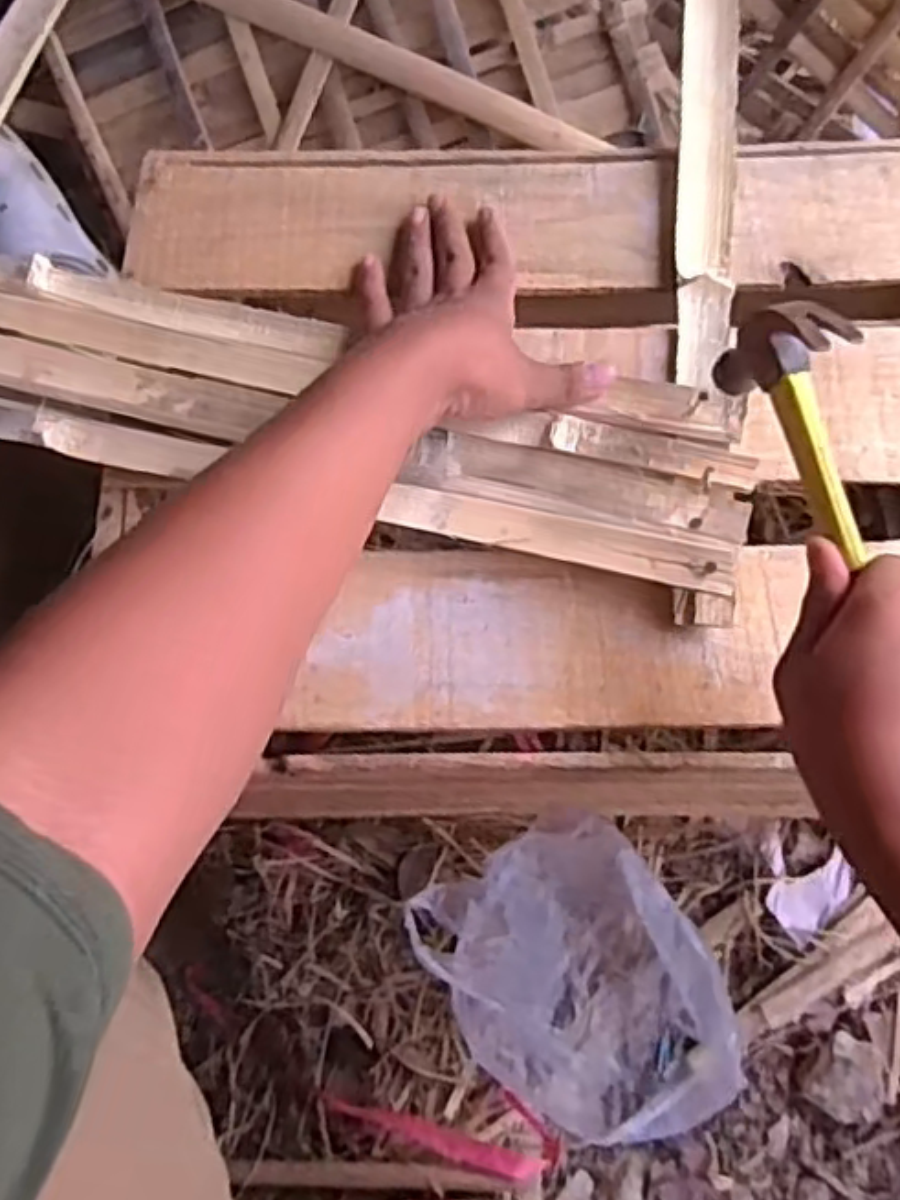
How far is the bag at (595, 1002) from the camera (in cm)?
70.2
